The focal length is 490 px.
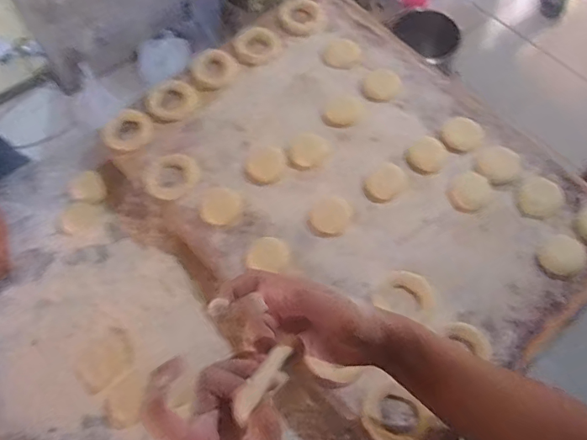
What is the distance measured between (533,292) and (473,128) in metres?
0.233

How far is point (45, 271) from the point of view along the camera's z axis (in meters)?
0.645

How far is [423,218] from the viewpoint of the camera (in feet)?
1.992

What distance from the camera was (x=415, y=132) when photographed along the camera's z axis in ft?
2.153

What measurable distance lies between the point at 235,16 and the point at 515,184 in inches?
57.10

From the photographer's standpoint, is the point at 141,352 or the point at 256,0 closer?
the point at 141,352

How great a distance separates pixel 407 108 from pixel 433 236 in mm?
199

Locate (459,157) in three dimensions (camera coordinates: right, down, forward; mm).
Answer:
(219, -82, 639)

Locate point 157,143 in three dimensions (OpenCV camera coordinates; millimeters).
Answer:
(-184, -104, 672)

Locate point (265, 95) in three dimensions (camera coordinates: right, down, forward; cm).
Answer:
(-4.0, -17.8, 70.2)

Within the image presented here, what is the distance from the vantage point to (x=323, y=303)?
373 millimetres

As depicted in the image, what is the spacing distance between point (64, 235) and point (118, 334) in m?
0.175

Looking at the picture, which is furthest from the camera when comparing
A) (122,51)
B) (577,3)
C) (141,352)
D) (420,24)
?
(577,3)

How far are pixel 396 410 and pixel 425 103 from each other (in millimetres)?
415

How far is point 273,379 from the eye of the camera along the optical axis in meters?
0.364

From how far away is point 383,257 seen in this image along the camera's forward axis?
0.591m

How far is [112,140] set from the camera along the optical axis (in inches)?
26.52

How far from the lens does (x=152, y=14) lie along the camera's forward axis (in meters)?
1.957

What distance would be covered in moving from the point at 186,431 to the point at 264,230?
304 mm

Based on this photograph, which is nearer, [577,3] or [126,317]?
[126,317]

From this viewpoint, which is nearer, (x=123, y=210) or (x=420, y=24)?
(x=123, y=210)

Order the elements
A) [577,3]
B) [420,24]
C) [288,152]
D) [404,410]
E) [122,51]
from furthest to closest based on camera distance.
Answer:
[577,3], [122,51], [420,24], [288,152], [404,410]

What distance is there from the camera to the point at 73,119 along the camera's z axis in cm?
204.5
